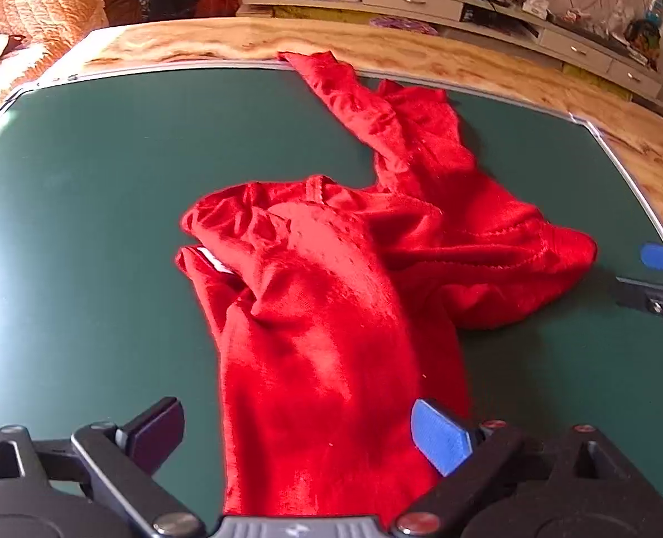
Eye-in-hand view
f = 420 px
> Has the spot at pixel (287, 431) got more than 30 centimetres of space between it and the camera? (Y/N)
N
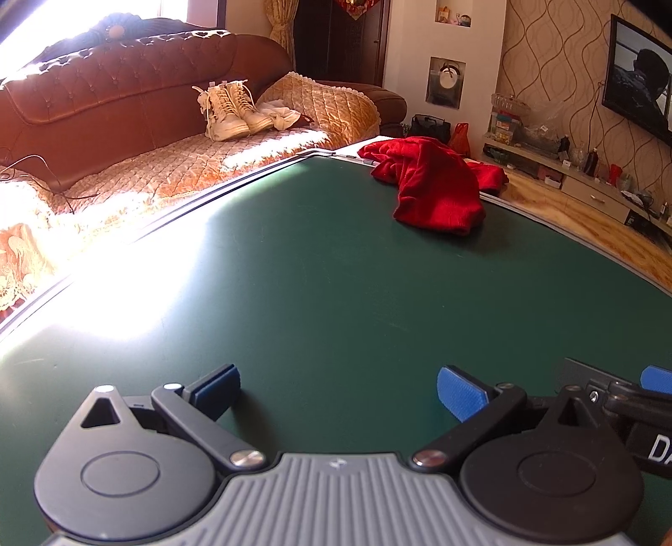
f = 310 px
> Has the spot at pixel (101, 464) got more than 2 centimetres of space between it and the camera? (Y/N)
Y
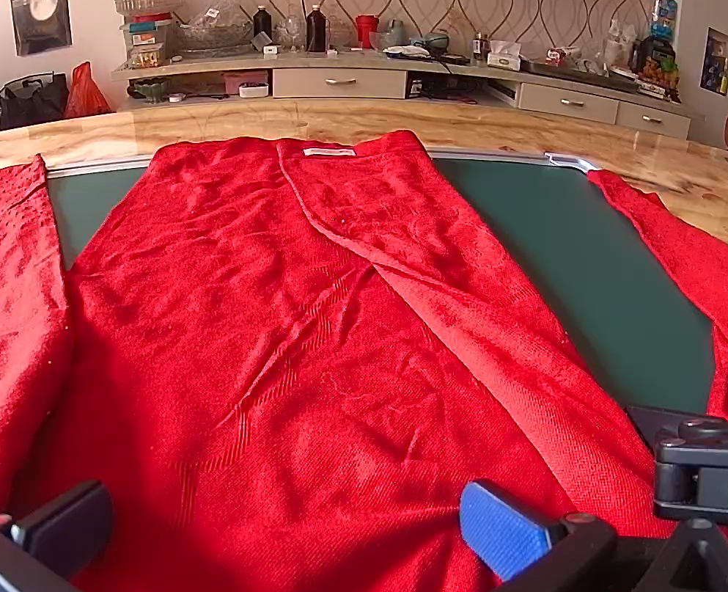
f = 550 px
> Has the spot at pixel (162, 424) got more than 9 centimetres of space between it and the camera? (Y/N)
Y
